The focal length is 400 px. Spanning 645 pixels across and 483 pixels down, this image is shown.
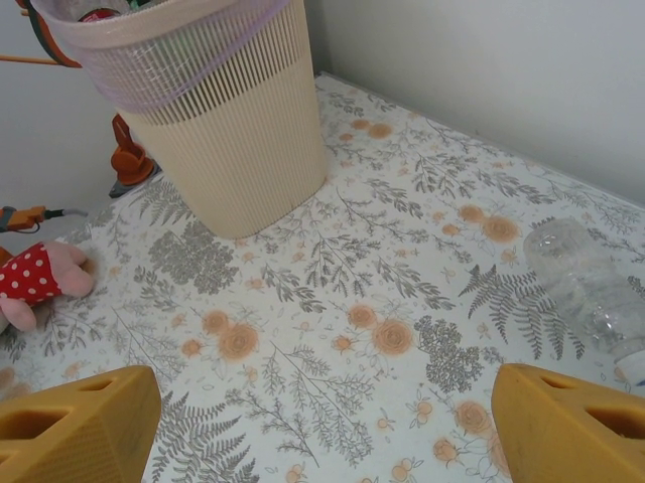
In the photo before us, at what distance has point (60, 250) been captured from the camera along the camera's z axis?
52.1 centimetres

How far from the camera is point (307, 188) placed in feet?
1.841

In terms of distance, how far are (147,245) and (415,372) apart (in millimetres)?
413

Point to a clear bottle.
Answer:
(589, 282)

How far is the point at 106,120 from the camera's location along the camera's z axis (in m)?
0.655

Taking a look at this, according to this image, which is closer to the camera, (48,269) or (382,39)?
(48,269)

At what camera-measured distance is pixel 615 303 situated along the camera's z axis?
40.1cm

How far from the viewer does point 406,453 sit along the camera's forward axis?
351mm

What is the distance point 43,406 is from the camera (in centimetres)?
7.1

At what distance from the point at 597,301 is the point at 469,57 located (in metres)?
0.389

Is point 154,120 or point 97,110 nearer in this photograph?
point 154,120

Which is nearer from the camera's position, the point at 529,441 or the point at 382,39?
the point at 529,441

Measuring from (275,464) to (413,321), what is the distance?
196 mm

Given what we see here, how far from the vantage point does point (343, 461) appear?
0.356 metres

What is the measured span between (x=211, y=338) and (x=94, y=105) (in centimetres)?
44.2

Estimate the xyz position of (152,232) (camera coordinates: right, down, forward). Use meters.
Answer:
(-0.255, -0.012, 0.591)

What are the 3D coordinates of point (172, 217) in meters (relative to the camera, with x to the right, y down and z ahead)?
(-0.230, -0.035, 0.604)

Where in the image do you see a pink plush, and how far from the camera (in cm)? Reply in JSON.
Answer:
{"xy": [40, 276], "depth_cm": 49.5}

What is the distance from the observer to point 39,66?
0.561m
